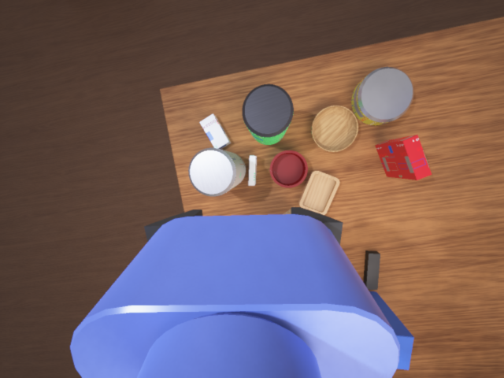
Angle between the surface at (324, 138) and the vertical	89 degrees
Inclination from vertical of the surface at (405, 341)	89 degrees
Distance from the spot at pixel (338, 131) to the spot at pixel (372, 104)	6cm
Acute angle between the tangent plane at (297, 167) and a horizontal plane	0 degrees
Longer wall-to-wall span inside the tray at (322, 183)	6cm
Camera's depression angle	82 degrees
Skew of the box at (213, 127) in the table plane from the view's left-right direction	60 degrees
